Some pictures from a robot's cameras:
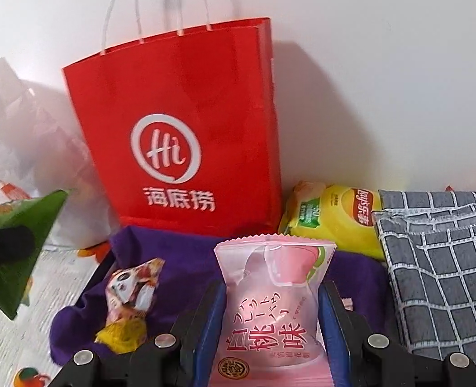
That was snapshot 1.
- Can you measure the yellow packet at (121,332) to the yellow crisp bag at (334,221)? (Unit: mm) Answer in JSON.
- {"result_mm": 272}
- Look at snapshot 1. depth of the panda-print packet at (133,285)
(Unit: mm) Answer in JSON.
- {"result_mm": 265}
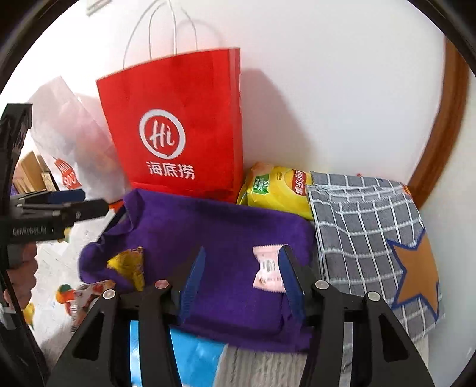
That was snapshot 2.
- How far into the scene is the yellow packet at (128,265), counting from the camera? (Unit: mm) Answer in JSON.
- {"result_mm": 197}
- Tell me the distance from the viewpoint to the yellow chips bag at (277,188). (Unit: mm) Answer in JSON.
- {"result_mm": 321}
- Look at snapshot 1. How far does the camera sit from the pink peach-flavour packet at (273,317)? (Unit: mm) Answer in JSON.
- {"result_mm": 94}
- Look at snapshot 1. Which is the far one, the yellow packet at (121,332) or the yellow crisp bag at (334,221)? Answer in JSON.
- {"result": "yellow crisp bag"}
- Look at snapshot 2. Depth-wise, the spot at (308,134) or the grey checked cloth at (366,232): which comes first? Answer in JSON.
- {"result": "grey checked cloth at (366,232)"}
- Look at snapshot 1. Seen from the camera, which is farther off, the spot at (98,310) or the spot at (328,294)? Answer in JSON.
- {"result": "spot at (98,310)"}
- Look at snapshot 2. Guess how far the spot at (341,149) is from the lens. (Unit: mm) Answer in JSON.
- {"result_mm": 335}
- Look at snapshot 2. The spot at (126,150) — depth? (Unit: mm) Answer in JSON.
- {"result_mm": 272}
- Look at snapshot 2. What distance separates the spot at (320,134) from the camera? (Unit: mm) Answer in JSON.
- {"result_mm": 321}
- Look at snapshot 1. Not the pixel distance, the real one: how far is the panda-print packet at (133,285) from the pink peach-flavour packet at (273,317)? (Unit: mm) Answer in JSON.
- {"result_mm": 217}
